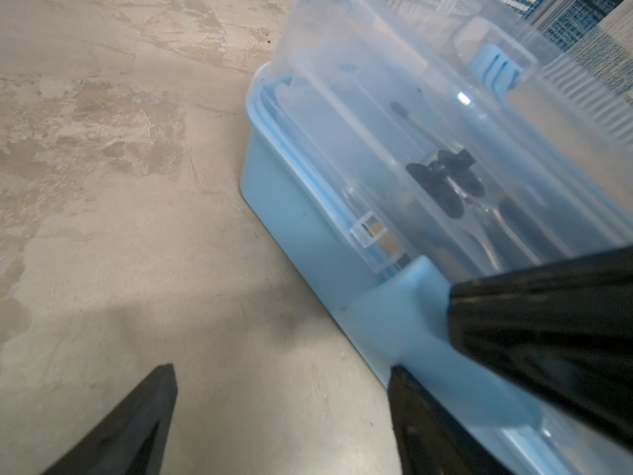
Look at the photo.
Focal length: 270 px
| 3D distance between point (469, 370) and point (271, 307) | 4.2 inches |
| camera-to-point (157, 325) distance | 5.2 inches |
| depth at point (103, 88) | 6.9 inches |
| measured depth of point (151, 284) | 5.4 inches |
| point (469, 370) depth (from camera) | 3.3 inches |
